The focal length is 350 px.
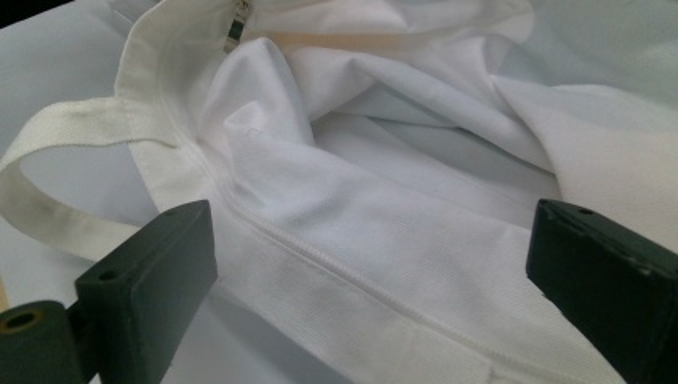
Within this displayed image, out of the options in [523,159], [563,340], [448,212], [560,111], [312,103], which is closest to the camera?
[563,340]

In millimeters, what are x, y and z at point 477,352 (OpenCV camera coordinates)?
(43, 49, 107)

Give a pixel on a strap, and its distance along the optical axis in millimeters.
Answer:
(55, 216), 188 millimeters

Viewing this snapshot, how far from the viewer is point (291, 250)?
123mm

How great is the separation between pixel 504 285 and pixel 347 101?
14.7 cm

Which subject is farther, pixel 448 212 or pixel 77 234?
pixel 77 234

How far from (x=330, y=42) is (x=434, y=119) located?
0.277ft

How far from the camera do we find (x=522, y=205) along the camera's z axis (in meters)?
0.177

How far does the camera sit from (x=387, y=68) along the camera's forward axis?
7.84 inches

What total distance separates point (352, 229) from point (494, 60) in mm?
144

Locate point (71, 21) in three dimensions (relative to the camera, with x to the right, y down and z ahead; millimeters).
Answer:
(-314, -202, 406)

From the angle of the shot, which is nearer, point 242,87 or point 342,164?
point 342,164

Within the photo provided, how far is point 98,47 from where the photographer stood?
0.358 metres

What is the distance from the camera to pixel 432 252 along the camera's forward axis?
0.125 meters

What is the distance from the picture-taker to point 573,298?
77mm

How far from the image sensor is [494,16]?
0.658 feet

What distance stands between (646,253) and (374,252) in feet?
0.242

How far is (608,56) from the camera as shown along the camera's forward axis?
0.552 ft
